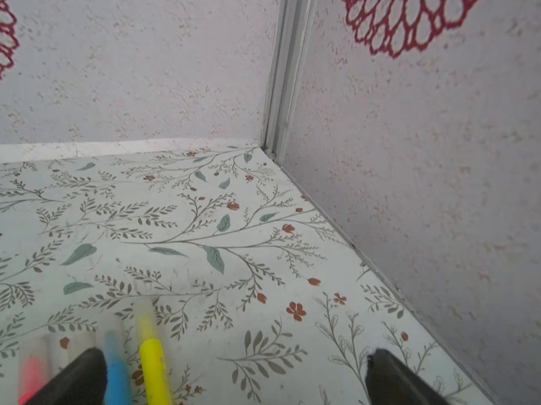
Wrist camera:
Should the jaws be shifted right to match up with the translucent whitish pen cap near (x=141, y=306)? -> Nope.
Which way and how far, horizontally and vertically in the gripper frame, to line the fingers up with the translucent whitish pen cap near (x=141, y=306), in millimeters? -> Left: 75 mm, down: 75 mm.
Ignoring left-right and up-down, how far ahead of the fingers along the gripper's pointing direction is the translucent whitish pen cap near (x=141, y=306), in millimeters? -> 101 mm.
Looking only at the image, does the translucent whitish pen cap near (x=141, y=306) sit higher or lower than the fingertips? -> Higher.
